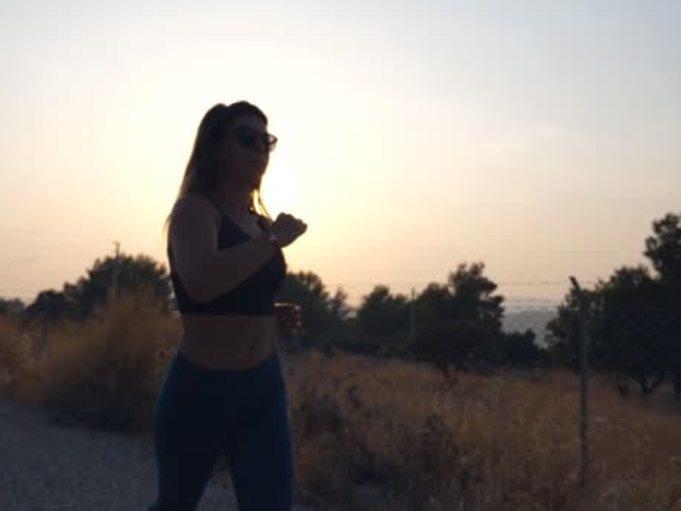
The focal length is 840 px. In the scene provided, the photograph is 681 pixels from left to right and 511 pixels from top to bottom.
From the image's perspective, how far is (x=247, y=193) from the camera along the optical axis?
276cm

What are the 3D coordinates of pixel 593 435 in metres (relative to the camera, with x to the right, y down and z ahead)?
(1.96, 1.39, 6.51)

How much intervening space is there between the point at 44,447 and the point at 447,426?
3.48 metres

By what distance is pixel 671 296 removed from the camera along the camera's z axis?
902 inches

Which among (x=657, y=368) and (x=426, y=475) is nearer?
(x=426, y=475)

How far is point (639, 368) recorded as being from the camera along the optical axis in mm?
19058

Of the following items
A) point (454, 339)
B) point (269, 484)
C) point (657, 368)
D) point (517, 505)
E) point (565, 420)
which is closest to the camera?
point (269, 484)

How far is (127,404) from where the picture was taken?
8441 mm

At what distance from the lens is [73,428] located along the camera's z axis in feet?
27.3

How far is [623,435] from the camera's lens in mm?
6520

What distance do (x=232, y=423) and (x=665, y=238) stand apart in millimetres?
35964

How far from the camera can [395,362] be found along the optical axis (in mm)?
13496

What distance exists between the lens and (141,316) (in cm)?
954

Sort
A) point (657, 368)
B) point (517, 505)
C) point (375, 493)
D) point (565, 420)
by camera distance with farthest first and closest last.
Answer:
point (657, 368) → point (565, 420) → point (375, 493) → point (517, 505)

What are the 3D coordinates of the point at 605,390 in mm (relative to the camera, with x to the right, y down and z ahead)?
(2658, 1355, 8439)

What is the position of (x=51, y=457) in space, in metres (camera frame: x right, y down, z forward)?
(-2.29, 1.61, 6.70)

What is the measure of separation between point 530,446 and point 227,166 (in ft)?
12.9

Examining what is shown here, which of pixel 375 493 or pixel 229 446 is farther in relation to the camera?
pixel 375 493

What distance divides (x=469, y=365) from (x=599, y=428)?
4023mm

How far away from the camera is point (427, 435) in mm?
5778

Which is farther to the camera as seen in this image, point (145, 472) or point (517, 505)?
point (145, 472)

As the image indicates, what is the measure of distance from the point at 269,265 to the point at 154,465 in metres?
4.66

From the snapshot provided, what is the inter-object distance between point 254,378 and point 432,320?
15.2 m
